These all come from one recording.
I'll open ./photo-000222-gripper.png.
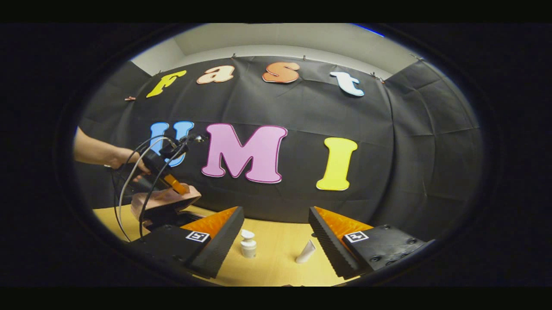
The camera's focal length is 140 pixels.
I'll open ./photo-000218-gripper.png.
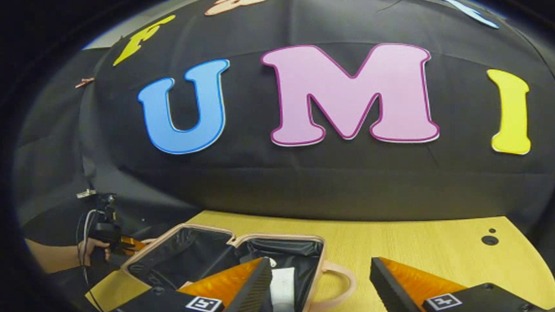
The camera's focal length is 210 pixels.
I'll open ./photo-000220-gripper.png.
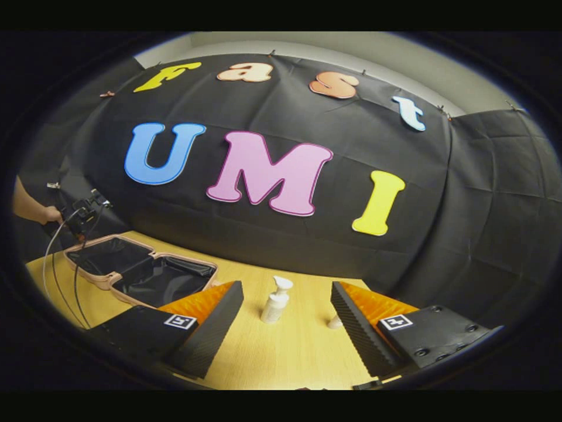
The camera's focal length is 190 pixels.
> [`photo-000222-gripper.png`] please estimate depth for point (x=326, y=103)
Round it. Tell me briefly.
59 cm from the camera.
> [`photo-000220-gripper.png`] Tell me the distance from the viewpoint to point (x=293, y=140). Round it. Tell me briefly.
About 58 cm from the camera.
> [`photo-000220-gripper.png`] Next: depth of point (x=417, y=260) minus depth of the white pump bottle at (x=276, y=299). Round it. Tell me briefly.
I'd say 33 cm.
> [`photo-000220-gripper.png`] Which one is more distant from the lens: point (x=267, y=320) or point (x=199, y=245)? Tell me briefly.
Point (x=199, y=245) is farther.
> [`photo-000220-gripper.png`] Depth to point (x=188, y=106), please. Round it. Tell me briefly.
I'd say 54 cm.
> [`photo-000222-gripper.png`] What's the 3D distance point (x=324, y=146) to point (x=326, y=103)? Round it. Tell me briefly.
Approximately 25 cm.
